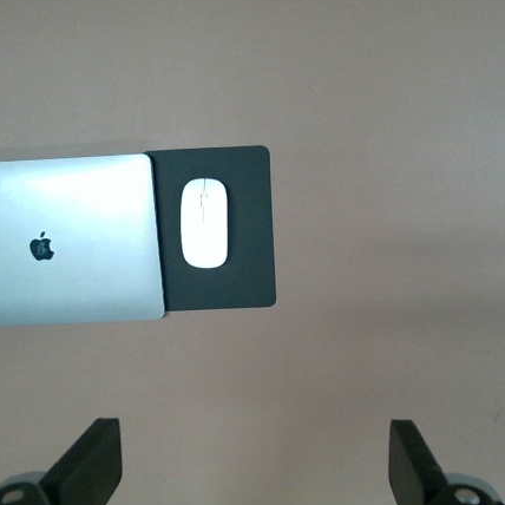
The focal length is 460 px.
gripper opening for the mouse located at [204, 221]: 0.06 meters
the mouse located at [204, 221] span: 0.11 meters
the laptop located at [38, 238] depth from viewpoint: 0.58 meters
